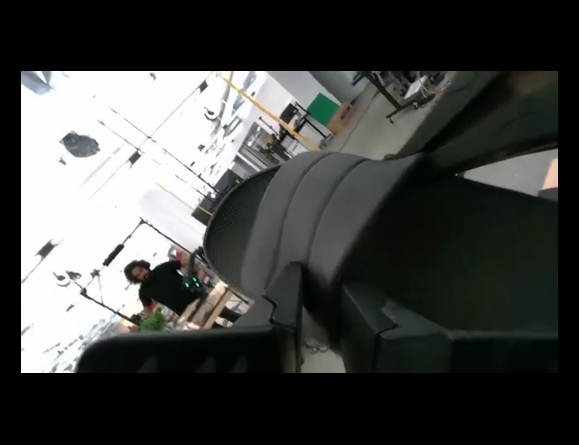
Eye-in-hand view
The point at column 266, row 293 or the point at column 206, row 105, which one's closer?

the point at column 266, row 293

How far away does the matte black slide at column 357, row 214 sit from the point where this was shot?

0.09 meters

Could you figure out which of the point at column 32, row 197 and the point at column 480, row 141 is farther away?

the point at column 32, row 197

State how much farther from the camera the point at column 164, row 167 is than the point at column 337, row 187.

3.62 meters

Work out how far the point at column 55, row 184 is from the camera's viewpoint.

3.13 meters

